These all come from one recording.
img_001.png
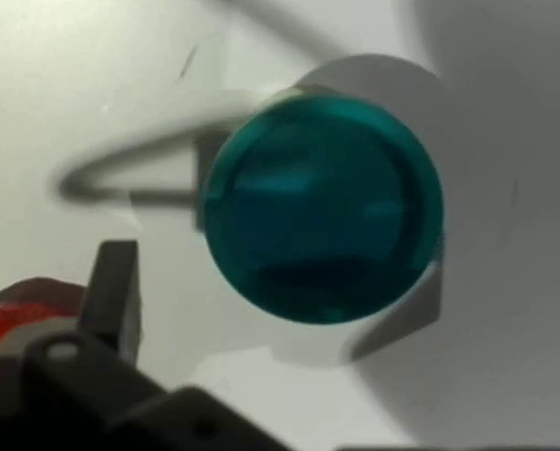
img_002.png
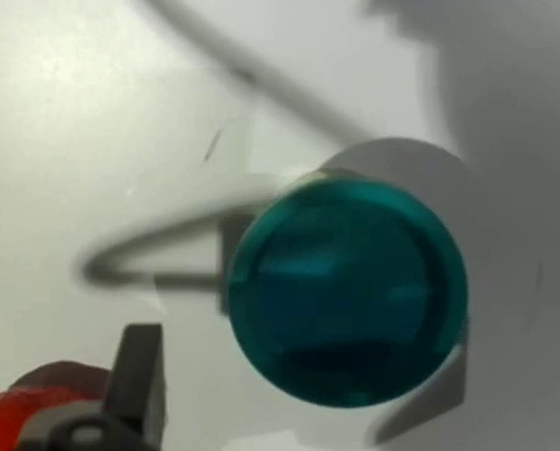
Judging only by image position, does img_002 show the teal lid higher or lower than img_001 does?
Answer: Lower
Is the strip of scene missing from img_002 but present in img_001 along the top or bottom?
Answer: Bottom
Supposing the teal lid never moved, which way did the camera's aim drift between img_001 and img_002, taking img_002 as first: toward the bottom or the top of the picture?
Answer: The bottom
